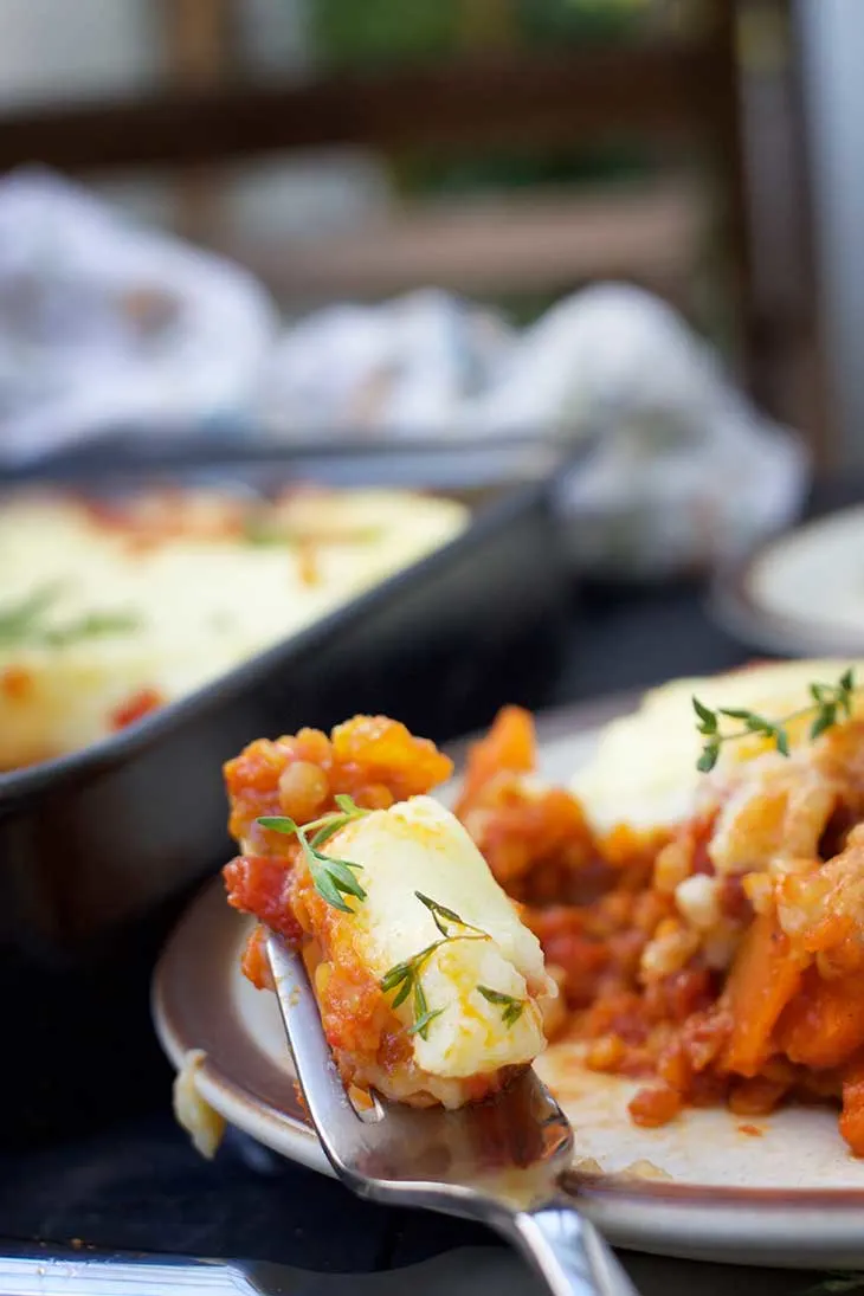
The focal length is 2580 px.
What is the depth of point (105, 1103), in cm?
44.3
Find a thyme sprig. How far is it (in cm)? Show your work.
Pixel: (419, 960)
Edges: (414, 891), (505, 1025)
Apparent span = √((505 − 414)² + (1025 − 891)²) = 162 px
Physical span ≈ 2.1 cm
Depth = focal length × physical span ÷ apparent span = 2580 × 2.1 ÷ 162 = 33.4 cm
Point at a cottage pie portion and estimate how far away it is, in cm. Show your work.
Pixel: (387, 914)
Edges: (283, 739), (489, 1093)
Apparent span = √((489 − 283)² + (1093 − 739)²) = 410 px
Physical span ≈ 5.6 cm
Depth = focal length × physical span ÷ apparent span = 2580 × 5.6 ÷ 410 = 35.2 cm
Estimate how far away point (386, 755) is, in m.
0.38
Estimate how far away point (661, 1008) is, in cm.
40.7
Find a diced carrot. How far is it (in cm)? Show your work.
Pixel: (758, 993)
Edges: (741, 1075), (773, 915)
Apparent span = √((773 − 741)² + (1075 − 915)²) = 163 px
Physical span ≈ 2.4 cm
Depth = focal length × physical span ÷ apparent span = 2580 × 2.4 ÷ 163 = 38.0 cm
